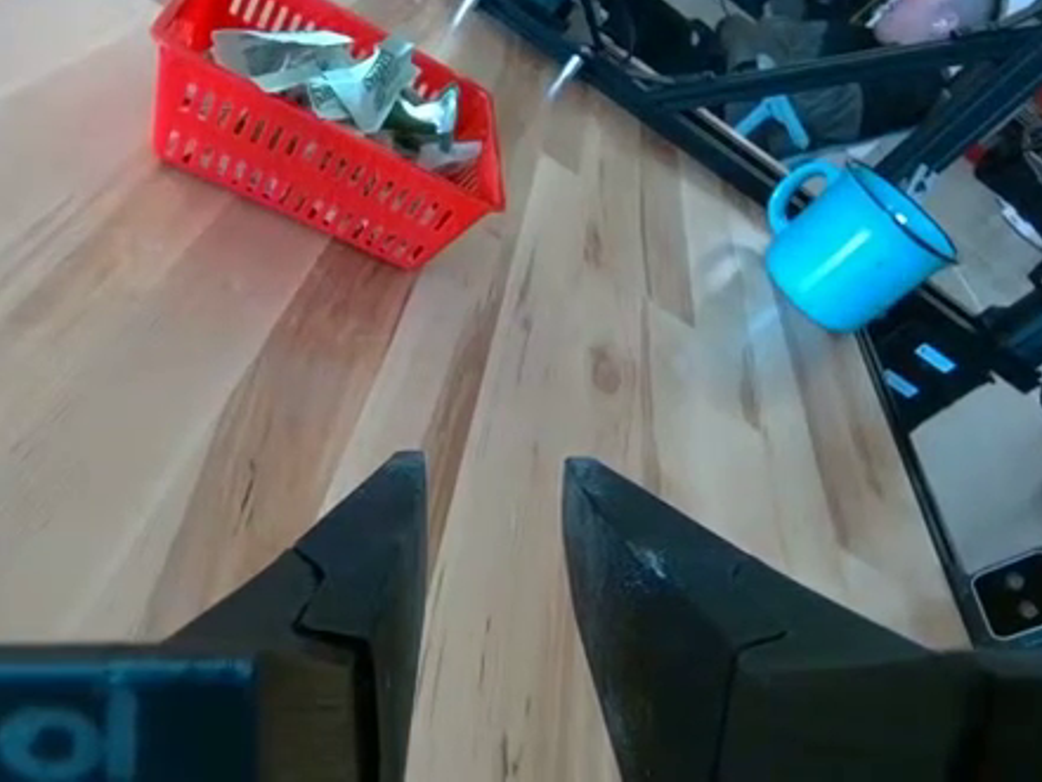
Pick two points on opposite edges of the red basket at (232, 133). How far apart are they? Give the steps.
Actual span ~ 14.5 cm
Opposite edges: (155, 28), (485, 212)
Span in pixels = sqrt((485 - 155)**2 + (212 - 28)**2) = 378 px
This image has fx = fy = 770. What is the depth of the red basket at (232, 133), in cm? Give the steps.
Distance from the camera = focal length * actual span / span in pixels = 770 * 14.5 / 378 = 29.5 cm
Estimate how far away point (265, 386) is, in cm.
27.5
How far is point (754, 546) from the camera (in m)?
0.369
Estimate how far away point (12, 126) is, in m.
0.290
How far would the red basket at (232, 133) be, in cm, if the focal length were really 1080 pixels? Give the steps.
Distance from the camera = focal length * actual span / span in pixels = 1080 * 14.5 / 378 = 41.4 cm
